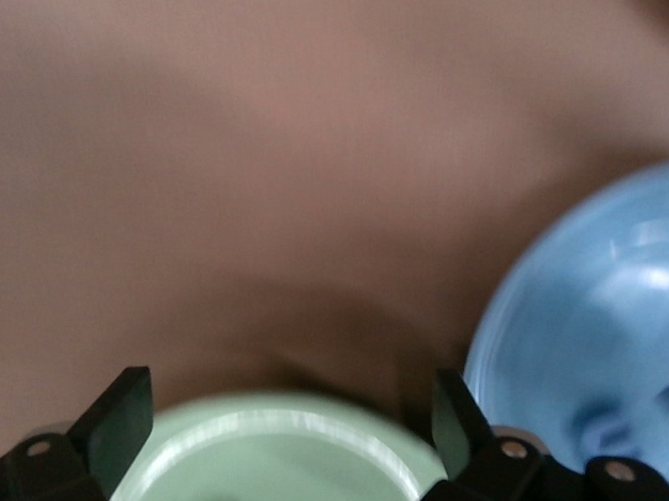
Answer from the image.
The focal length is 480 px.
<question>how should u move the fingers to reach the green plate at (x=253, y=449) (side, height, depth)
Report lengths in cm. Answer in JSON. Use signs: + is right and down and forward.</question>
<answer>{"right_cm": -2.1, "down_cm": 4.7, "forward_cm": 4.5}</answer>
